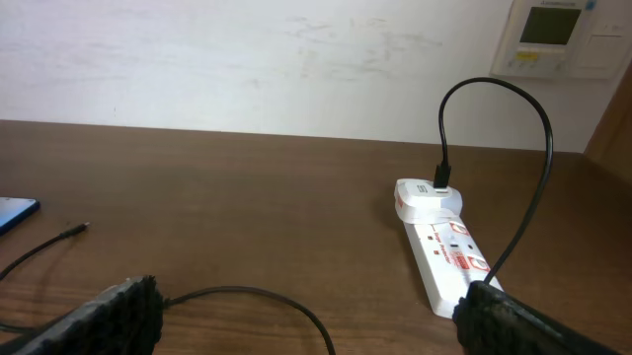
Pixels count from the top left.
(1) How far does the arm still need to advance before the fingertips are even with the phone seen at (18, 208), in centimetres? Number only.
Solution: 24.7
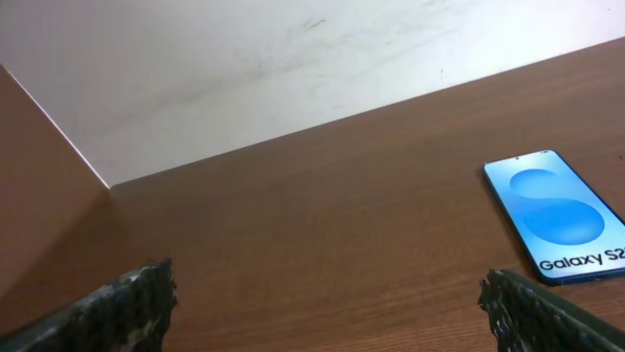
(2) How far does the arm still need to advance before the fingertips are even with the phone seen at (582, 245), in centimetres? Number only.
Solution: 13.4
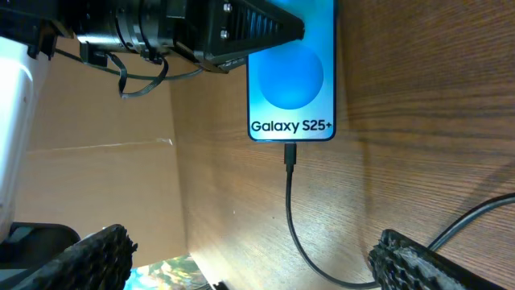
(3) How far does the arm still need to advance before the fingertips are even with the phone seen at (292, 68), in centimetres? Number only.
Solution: 15.7
